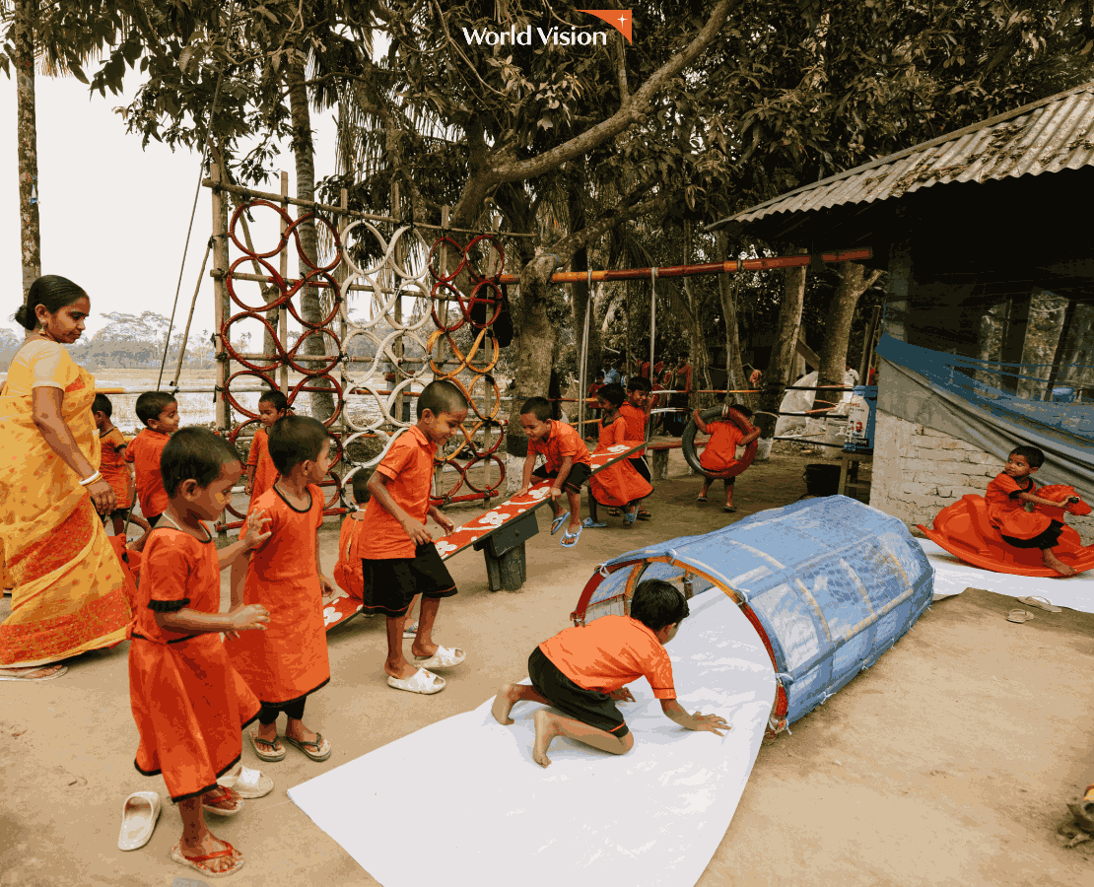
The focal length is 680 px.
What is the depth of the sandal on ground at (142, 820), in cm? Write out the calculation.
Edge pixels: (144, 791), (135, 849)
Physical size ~ 20.5 cm
Size in pixels = sqrt((144 - 135)**2 + (849 - 791)**2) = 59 px
Depth = focal length * physical size / size in pixels = 680 * 20.5 / 59 = 236.3 cm
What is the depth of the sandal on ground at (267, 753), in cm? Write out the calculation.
Edge pixels: (249, 732), (284, 758)
Physical size ~ 18.3 cm
Size in pixels = sqrt((284 - 249)**2 + (758 - 732)**2) = 44 px
Depth = focal length * physical size / size in pixels = 680 * 18.3 / 44 = 282.8 cm
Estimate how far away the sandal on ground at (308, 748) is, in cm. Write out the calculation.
Edge pixels: (288, 735), (322, 761)
Physical size ~ 18.3 cm
Size in pixels = sqrt((322 - 288)**2 + (761 - 735)**2) = 43 px
Depth = focal length * physical size / size in pixels = 680 * 18.3 / 43 = 289.4 cm
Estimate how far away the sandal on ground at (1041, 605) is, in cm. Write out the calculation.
Edge pixels: (1017, 597), (1061, 611)
Physical size ~ 33.7 cm
Size in pixels = sqrt((1061 - 1017)**2 + (611 - 597)**2) = 46 px
Depth = focal length * physical size / size in pixels = 680 * 33.7 / 46 = 498.2 cm
